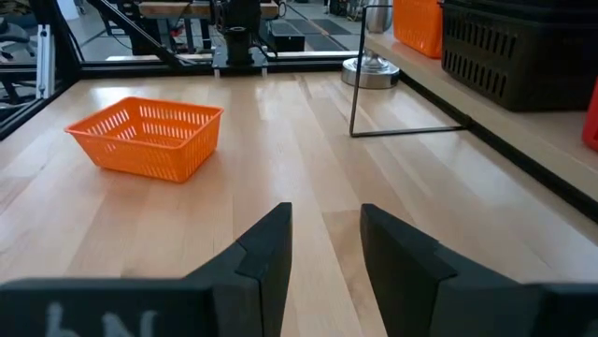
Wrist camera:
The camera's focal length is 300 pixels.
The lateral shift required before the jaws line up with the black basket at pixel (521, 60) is 5 inches to the right.
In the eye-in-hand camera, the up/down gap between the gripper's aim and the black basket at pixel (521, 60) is 2 inches up.
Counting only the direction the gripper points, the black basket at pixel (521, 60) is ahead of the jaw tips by 4 inches.
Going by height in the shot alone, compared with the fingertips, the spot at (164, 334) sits lower.
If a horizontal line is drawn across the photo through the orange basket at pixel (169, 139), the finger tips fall below it.
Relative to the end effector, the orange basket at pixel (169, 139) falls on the left.
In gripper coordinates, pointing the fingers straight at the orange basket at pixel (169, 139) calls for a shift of 8 inches to the left and 2 inches down.
